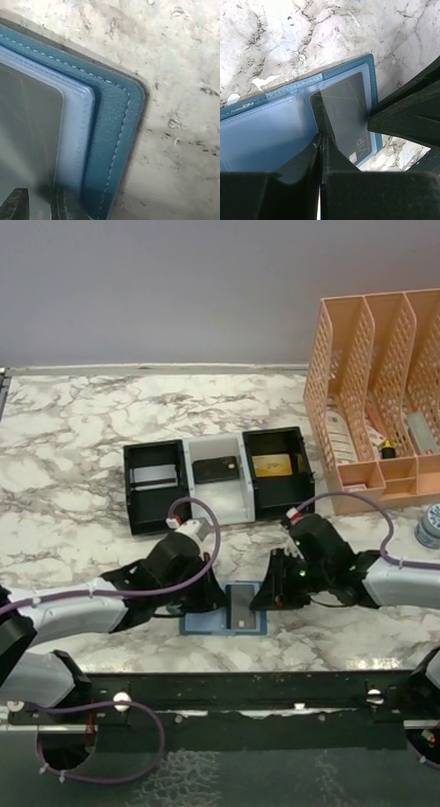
I want to know how far the credit card near (x=9, y=125) is from the camera. (in mm) 145 millimeters
what depth is the point at (x=137, y=86) at
(in mm) 117 millimeters
depth of the point at (x=71, y=67)
(in mm) 126 millimeters
Ranking the point at (x=19, y=14) and the point at (x=112, y=2) by distance from the camera, which comes out farther? the point at (x=19, y=14)
At what distance from the camera does the point at (x=80, y=110) appear in mm? 125 millimeters
